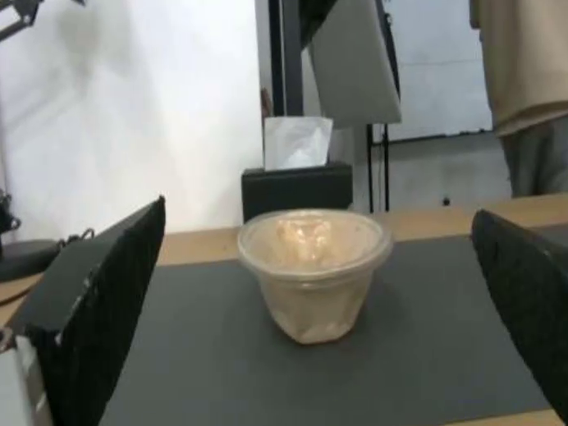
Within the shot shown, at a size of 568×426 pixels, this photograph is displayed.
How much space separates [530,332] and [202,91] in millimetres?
796

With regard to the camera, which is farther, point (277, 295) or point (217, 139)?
point (217, 139)

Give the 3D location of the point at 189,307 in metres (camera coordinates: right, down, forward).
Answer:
(-0.109, 0.081, 0.457)

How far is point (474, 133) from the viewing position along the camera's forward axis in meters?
2.913

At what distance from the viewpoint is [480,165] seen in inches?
118.94

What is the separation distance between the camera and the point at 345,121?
2.109 m

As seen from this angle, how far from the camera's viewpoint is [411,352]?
13.12 inches

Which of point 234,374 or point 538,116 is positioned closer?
point 234,374

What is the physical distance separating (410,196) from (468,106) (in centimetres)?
62.2

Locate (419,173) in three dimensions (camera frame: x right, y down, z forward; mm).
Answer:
(1027, -224, 3013)

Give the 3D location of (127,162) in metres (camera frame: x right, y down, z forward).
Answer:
(-0.324, -0.079, 0.830)

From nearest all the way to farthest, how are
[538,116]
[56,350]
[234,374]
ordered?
[56,350] < [234,374] < [538,116]

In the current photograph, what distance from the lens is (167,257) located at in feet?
2.175

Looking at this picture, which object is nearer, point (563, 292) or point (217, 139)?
point (563, 292)

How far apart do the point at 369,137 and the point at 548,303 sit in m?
2.749

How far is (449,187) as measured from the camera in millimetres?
3034

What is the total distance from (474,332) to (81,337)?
35.1 cm

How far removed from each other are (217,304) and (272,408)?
0.627 ft

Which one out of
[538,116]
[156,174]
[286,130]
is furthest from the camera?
[538,116]

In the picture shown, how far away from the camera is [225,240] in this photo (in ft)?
2.393

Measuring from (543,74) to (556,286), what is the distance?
1.196 meters

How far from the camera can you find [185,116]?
831mm

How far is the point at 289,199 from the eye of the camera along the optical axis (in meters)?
0.697
